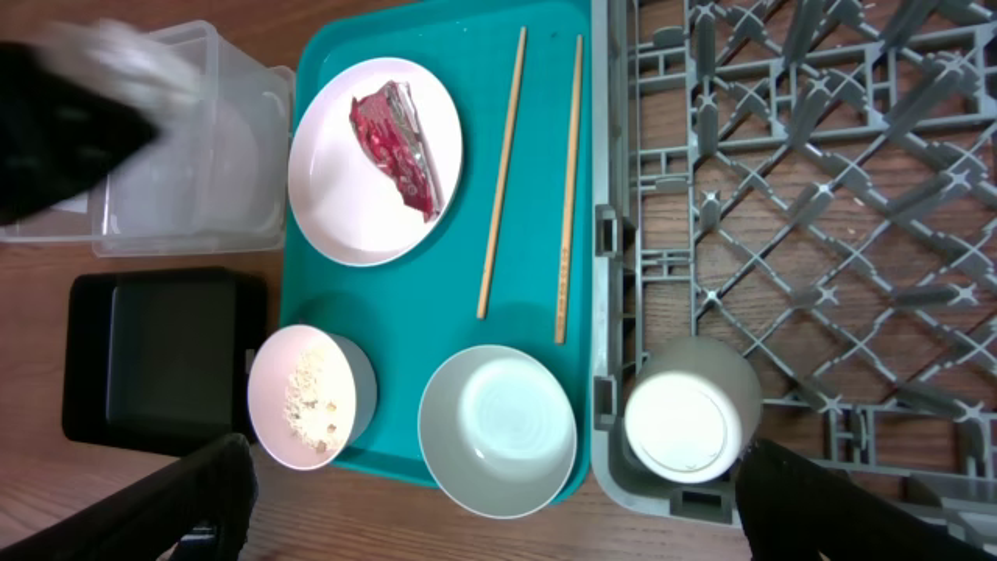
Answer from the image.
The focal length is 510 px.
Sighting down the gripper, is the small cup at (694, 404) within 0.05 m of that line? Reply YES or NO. NO.
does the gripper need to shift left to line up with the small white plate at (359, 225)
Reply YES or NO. YES.
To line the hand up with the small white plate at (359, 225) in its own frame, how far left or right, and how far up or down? The sideways and vertical offset from the gripper's axis to the small white plate at (359, 225) is 12.6 cm to the left and 7.7 cm down.
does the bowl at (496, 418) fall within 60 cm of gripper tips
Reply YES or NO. YES.
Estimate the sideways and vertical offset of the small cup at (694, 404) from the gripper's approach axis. The in-plane displacement from the gripper axis to the small cup at (694, 404) amounts to 9.5 cm to the right and 8.4 cm down.
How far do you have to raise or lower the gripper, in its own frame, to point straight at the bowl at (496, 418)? In the end effector's frame, the vertical correction needed to align with the bowl at (496, 418) is 19.3 cm down.
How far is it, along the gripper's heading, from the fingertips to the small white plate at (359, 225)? Depth-wise, along the approach, the small white plate at (359, 225) lies in front of the fingers by 36.9 cm.
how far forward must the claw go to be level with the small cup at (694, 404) For the fingertips to be even with the small cup at (694, 404), the arm must advance 12.3 cm.
